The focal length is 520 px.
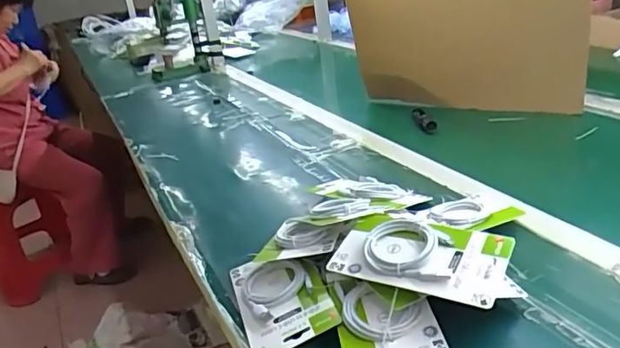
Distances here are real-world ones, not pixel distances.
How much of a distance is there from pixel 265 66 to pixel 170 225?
1.687 m

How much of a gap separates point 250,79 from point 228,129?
1.663 feet

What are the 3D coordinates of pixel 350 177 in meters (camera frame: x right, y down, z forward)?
(0.069, 0.006, 0.885)

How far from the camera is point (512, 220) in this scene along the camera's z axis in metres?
0.677

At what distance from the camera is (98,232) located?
81.16 inches

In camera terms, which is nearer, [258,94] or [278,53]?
[258,94]

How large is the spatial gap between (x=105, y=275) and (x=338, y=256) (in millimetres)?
1640

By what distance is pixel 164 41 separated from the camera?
82.31 inches

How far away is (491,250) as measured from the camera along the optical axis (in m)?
0.541

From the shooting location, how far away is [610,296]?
0.562 metres

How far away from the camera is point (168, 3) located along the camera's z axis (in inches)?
68.08

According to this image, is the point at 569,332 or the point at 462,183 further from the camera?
the point at 462,183

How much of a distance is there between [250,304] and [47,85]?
171.3 centimetres

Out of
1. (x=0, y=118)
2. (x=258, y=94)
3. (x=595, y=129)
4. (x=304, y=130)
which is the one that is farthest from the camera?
(x=0, y=118)

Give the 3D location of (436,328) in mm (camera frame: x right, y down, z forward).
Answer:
(126, 155, 522)

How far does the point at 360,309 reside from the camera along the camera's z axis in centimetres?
56.6

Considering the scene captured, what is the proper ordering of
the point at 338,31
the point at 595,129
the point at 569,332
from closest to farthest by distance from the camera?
1. the point at 569,332
2. the point at 595,129
3. the point at 338,31

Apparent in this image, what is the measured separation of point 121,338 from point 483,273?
1.352 meters

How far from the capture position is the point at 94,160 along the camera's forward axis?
2.187 metres

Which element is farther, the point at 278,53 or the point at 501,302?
the point at 278,53

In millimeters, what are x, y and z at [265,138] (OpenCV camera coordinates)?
(-97, -78, 1157)

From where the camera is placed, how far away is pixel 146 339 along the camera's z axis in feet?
5.219

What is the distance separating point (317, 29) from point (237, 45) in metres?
0.369
